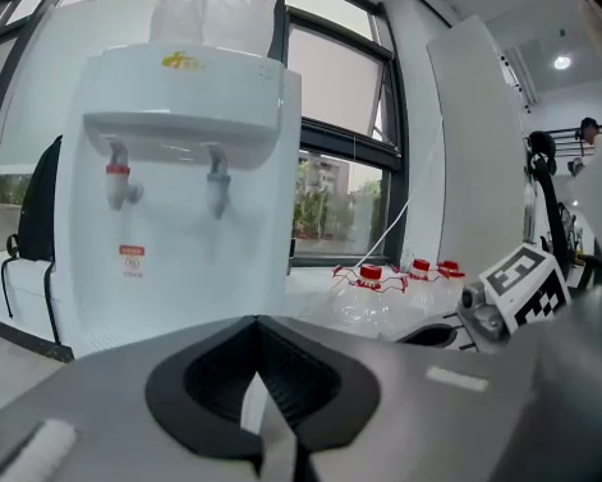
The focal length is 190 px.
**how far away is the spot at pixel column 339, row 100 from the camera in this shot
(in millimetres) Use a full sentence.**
The spot at pixel column 339, row 100 appears at a camera distance of 1053 mm.

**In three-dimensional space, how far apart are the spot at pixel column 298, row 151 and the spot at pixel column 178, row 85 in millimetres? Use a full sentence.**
A string stretched from the spot at pixel column 298, row 151 to the spot at pixel column 178, row 85 would measure 164 mm.

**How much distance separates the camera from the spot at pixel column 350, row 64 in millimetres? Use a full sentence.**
The spot at pixel column 350, row 64 sits 1030 mm from the camera.

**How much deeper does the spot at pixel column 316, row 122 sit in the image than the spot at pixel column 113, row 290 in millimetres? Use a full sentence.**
The distance from the camera to the spot at pixel column 316, row 122 exceeds that to the spot at pixel column 113, row 290 by 709 mm.

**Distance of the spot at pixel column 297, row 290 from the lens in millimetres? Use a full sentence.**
The picture puts the spot at pixel column 297, row 290 at a depth of 683 mm.

